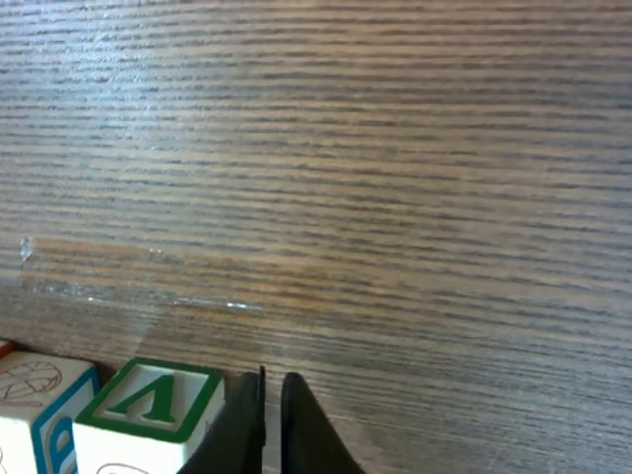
The camera is separated from the green-lettered end cube seen at (153, 402) by 10.5 cm.
The distance from the camera to the point at (331, 177) is 10.2 cm.
From the lens, the point at (187, 374) is about 11.7 cm away.
